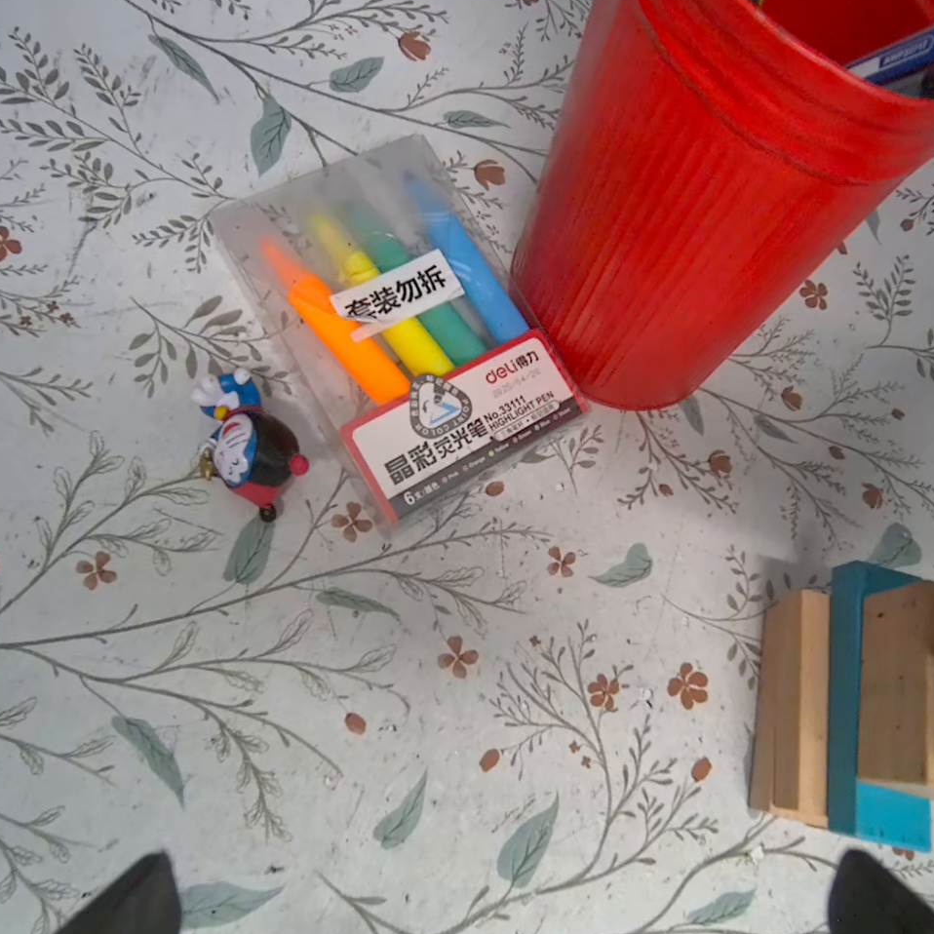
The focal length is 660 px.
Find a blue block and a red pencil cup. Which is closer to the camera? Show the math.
Blue block: pixel (875, 814), depth ≈ 21.7 cm
Red pencil cup: pixel (726, 156), depth ≈ 17.2 cm
Depths: 17.2 < 21.7
Closer to the camera: red pencil cup
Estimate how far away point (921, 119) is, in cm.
15.4
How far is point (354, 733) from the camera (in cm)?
23.1
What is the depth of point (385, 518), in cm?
23.7
